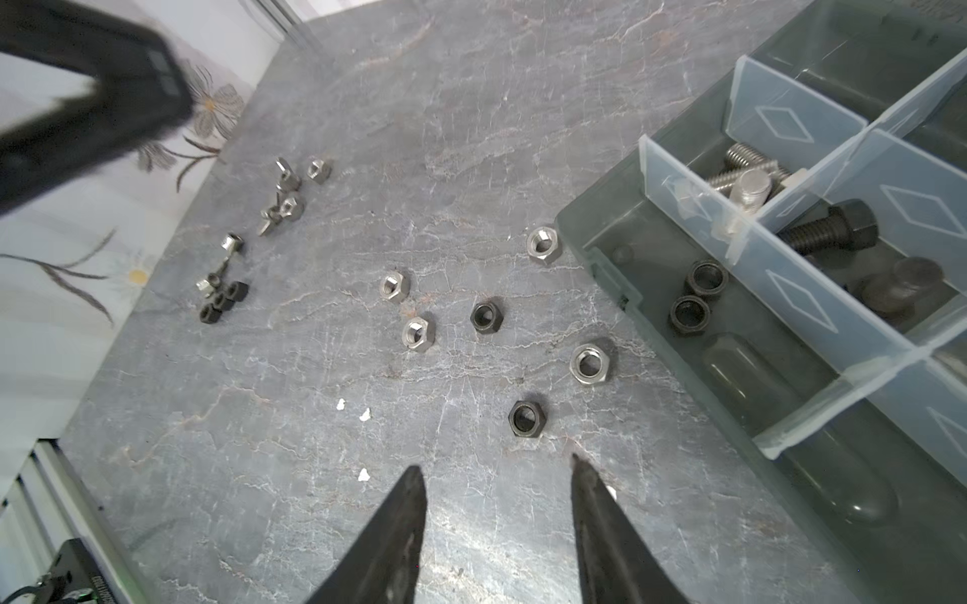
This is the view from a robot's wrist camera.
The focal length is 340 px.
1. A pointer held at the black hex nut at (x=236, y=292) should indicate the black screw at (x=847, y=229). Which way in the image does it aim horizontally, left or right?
right
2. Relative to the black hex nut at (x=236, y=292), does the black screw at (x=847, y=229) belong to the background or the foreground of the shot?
the foreground
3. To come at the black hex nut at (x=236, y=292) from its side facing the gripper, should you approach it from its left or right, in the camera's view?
right
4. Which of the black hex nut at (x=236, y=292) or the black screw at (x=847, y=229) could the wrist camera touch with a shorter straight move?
the black screw
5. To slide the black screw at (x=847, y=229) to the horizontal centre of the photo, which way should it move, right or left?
left
